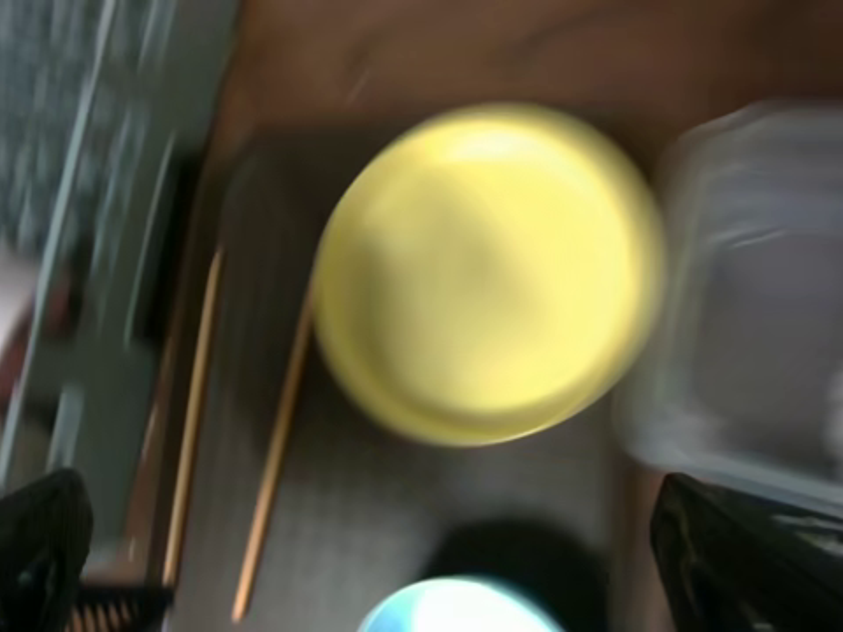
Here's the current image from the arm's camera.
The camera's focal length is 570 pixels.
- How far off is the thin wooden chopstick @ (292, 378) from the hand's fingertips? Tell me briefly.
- 287 mm away.
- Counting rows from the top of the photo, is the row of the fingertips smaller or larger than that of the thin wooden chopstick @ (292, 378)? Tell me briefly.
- The row number is larger for the fingertips.
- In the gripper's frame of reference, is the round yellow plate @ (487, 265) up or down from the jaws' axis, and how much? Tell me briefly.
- Move 43 mm down.
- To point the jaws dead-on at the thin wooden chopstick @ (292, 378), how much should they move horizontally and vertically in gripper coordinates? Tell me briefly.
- Move 49 mm left and 125 mm down.
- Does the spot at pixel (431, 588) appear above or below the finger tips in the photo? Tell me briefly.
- In the photo, the spot at pixel (431, 588) is below the finger tips.
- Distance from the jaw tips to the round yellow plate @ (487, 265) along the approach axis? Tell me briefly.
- The round yellow plate @ (487, 265): 245 mm.
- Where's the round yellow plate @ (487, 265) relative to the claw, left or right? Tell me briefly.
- I'd say right.
